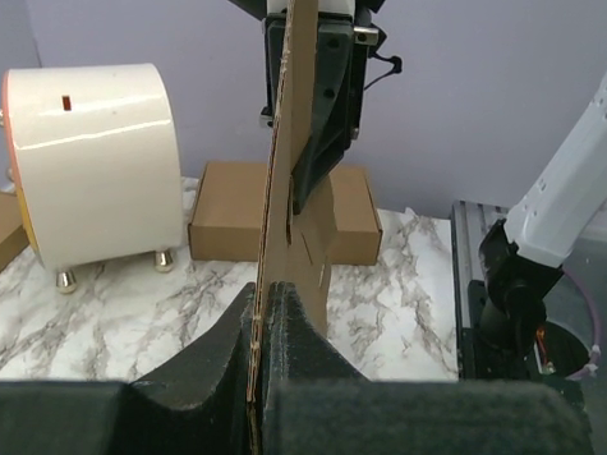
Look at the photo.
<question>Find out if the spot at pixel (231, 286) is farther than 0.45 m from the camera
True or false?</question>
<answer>true</answer>
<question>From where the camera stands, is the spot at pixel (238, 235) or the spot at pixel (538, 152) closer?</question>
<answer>the spot at pixel (238, 235)</answer>
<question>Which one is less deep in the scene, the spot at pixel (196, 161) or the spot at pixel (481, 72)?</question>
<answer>the spot at pixel (481, 72)</answer>
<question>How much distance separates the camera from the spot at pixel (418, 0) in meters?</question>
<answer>approximately 0.702 m</answer>
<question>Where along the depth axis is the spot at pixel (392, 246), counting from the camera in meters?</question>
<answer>approximately 0.761 m</answer>
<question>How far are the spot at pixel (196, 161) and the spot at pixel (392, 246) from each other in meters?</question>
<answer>approximately 0.403 m</answer>
